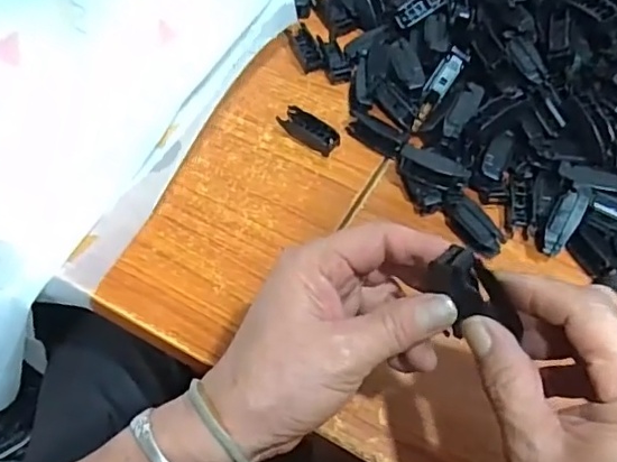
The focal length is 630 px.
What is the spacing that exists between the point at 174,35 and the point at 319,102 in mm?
133

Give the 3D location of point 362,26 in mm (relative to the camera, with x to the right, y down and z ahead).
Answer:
(45, -167, 519)

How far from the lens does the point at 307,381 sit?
26.7 cm

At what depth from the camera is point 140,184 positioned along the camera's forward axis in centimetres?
44.0

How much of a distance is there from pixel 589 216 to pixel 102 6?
1.243ft

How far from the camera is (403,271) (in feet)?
1.05

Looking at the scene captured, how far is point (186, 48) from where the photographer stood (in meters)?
0.53

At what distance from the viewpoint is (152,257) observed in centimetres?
41.6

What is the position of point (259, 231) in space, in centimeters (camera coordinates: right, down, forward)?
(-3.3, 0.0, 42.9)

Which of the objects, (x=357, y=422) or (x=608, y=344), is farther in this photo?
(x=357, y=422)

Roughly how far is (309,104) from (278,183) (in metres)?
0.08

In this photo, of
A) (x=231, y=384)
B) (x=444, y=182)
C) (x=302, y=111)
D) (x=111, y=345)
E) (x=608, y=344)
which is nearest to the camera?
(x=608, y=344)

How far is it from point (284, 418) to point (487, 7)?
14.16 inches

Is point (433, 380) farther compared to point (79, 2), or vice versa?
point (79, 2)

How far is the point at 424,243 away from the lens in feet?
0.97

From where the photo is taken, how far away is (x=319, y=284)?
0.934ft

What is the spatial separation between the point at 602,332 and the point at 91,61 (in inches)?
15.80

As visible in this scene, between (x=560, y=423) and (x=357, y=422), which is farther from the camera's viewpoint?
(x=357, y=422)

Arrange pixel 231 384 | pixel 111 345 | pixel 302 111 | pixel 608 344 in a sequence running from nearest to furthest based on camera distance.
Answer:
pixel 608 344, pixel 231 384, pixel 302 111, pixel 111 345

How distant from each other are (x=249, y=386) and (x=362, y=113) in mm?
270

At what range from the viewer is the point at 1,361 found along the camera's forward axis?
445 mm

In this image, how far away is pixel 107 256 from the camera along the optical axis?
1.361 feet

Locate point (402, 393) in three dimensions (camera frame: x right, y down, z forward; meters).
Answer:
(0.056, 0.096, 0.369)
